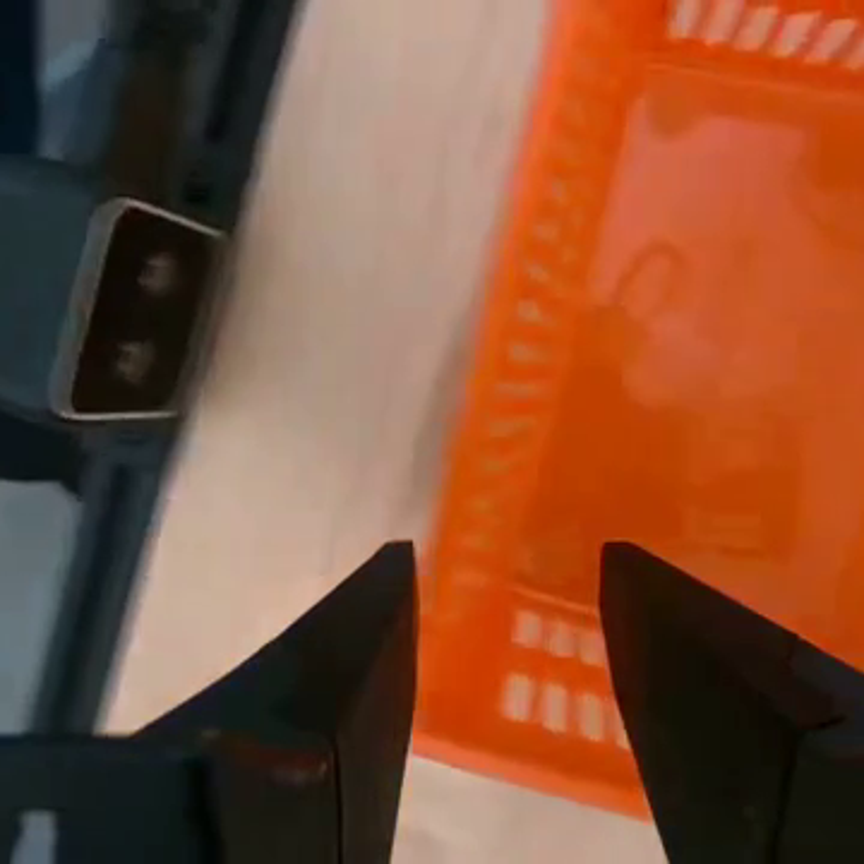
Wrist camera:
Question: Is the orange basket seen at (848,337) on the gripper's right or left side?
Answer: Right

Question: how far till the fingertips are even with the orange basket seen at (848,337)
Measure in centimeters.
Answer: About 6.8 cm

